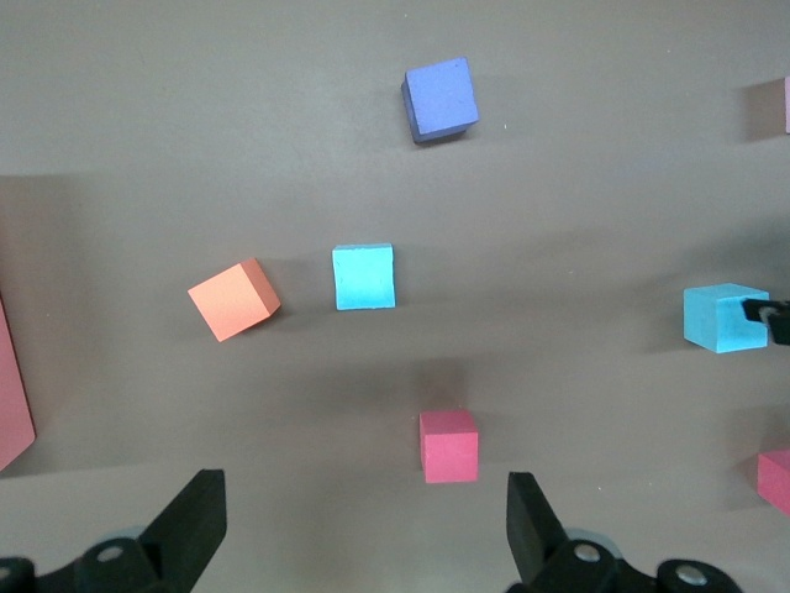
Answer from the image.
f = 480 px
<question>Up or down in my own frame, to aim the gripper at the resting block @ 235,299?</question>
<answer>up</answer>
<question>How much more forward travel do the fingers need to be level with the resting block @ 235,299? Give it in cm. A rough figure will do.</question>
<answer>roughly 31 cm</answer>
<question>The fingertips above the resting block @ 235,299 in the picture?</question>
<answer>no</answer>
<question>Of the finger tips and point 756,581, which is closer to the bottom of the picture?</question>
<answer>point 756,581</answer>
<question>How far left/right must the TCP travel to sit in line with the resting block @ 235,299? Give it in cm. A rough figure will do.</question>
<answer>left 15 cm</answer>
